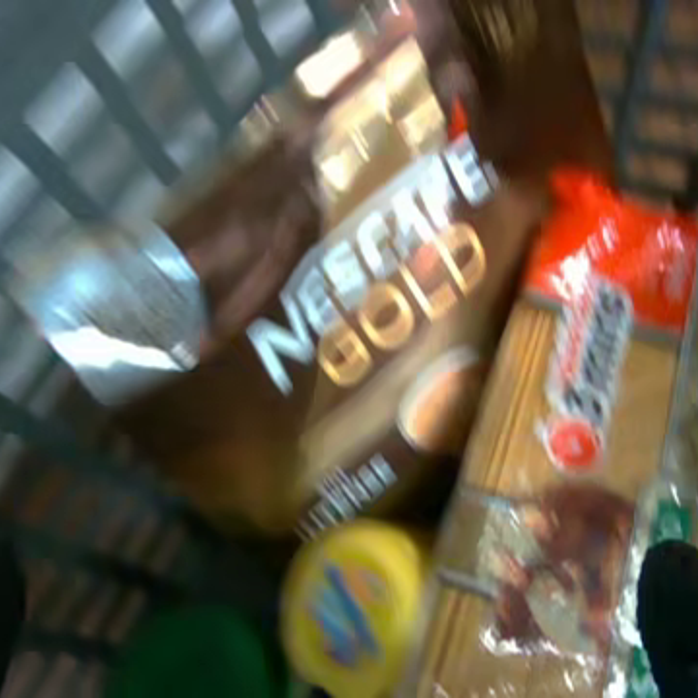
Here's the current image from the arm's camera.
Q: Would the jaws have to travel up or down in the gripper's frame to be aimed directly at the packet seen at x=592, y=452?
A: The gripper should go down.
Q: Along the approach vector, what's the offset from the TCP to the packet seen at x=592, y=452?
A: 9.2 centimeters.
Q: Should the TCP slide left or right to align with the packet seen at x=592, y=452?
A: From what I can see, right.
